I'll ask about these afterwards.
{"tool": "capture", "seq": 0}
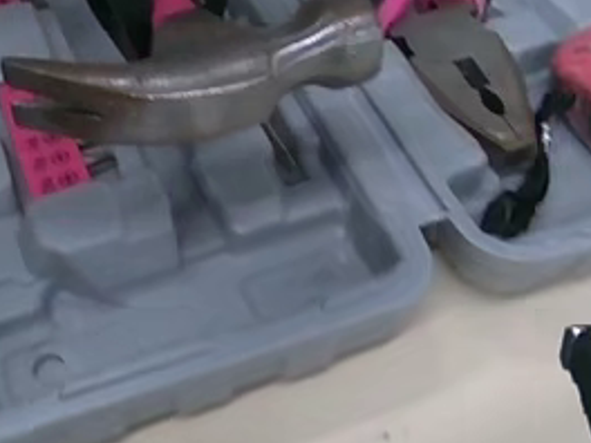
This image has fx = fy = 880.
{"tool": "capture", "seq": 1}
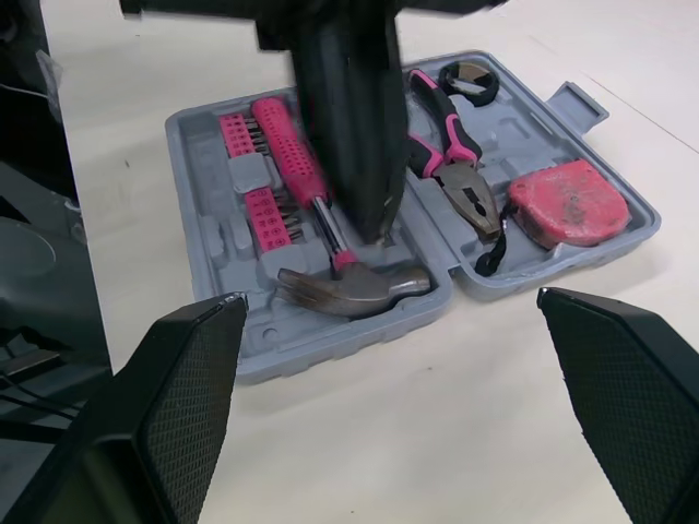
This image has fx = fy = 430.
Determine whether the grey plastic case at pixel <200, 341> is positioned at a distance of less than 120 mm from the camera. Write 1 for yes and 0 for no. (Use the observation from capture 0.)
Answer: 0
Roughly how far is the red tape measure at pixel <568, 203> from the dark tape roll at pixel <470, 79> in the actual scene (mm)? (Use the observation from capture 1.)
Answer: Around 151 mm
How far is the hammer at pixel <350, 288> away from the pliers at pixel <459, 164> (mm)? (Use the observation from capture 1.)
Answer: Around 115 mm
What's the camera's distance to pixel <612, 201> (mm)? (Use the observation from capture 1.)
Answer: Around 240 mm
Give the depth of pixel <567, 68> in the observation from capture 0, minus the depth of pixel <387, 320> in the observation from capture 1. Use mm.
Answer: 47 mm
